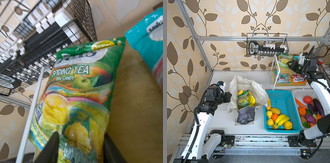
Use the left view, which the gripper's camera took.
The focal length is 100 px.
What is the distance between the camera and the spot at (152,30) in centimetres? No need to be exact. 9cm
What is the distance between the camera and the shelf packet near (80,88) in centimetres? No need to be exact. 9cm
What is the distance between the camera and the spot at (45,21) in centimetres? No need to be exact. 16cm
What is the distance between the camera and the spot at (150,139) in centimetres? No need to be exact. 8cm
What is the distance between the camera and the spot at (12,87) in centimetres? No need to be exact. 34cm
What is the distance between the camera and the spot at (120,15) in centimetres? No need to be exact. 30cm
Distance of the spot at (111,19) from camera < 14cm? no
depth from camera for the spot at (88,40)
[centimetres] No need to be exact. 17cm
